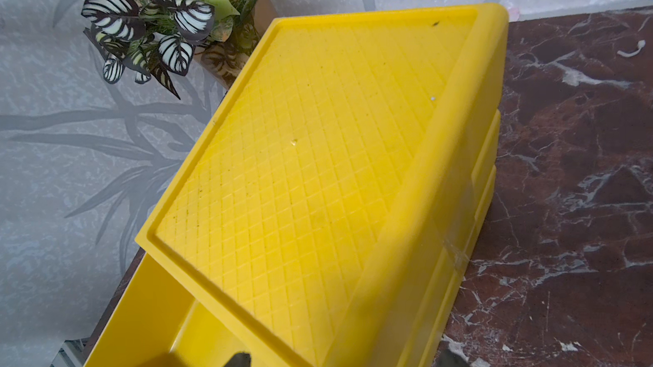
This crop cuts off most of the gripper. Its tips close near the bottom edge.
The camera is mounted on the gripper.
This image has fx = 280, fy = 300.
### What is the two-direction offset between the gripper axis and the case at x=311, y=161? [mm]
Move 20 mm to the left and 36 mm up.

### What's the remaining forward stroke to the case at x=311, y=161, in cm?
It's 9.6 cm.

